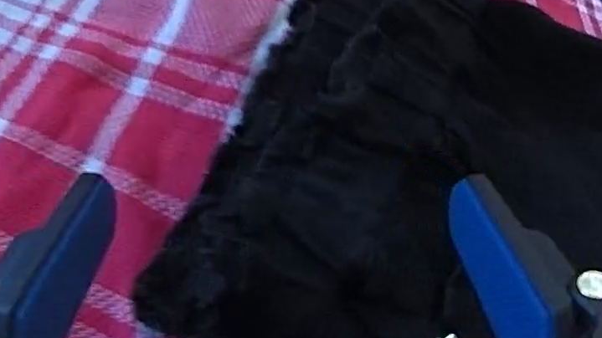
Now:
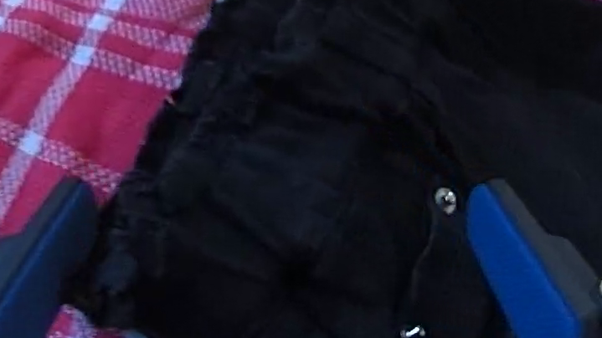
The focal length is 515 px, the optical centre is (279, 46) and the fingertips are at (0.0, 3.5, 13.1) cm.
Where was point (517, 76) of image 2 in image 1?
[535, 114]
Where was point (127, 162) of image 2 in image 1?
[190, 189]
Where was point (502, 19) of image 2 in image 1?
[524, 62]
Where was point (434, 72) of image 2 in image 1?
[464, 111]
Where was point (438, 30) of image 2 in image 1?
[467, 73]
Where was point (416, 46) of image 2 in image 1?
[449, 88]
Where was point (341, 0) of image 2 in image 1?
[385, 47]
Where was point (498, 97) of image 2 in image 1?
[519, 134]
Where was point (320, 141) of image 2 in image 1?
[367, 172]
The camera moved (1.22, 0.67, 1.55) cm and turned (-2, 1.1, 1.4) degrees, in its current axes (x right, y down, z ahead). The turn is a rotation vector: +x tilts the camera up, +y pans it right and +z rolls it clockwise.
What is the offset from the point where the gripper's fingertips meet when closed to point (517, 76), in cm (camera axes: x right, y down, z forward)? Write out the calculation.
Match in image 1: (535, 114)
Lens distortion: too large to triangulate
Estimated depth: about 16.0 cm
Right of the camera: about 8.0 cm
Down from the camera: about 1.0 cm
Offset = (right, down, depth) - fingertips = (8.0, 1.0, 16.0) - (0.0, 3.5, 13.1) = (8.0, -2.5, 2.9) cm
Between the fingers? no
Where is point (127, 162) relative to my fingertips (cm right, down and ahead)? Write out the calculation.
Match in image 1: (190, 189)
Lens distortion: small
Without the rotation = (190, 189) rotated by (2, -1.1, -1.4) degrees = (184, 173)
Parallax in x = 184 - 127 = 57 px
Pixels from centre = 184 - 279 = -95 px
Depth = (focal length * move right - pixels from centre * move ahead) / parallax = (515 * 1.22 - (-95) * 1.55) / 57 = (628.3 - (-147.25)) / 57 = 775.55 / 57 = 13.6 cm
Right of the camera: about -4.2 cm
Down from the camera: about 3.2 cm
Offset = (right, down, depth) - fingertips = (-4.2, 3.2, 13.6) - (0.0, 3.5, 13.1) = (-4.2, -0.3, 0.5) cm
Between the fingers? maybe
